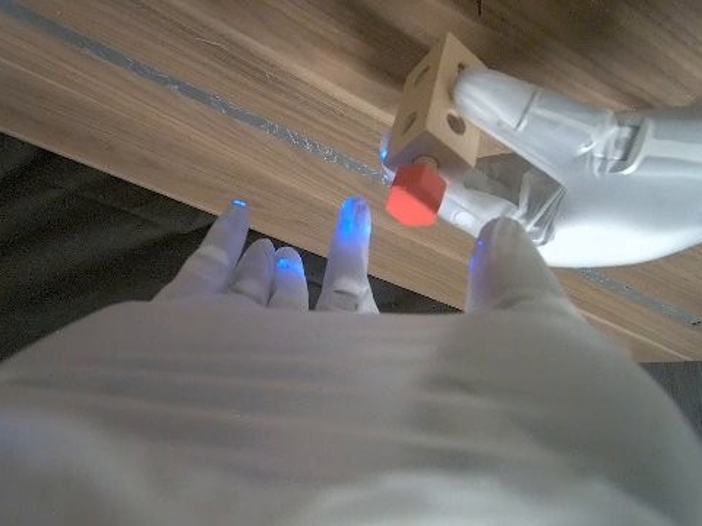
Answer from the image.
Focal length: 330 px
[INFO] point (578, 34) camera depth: 25.3 cm
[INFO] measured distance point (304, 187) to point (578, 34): 30.2 cm
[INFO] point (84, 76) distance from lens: 33.7 cm
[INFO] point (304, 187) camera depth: 45.0 cm
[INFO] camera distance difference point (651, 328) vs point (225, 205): 13.5 cm
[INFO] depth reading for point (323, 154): 39.1 cm
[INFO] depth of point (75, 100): 36.8 cm
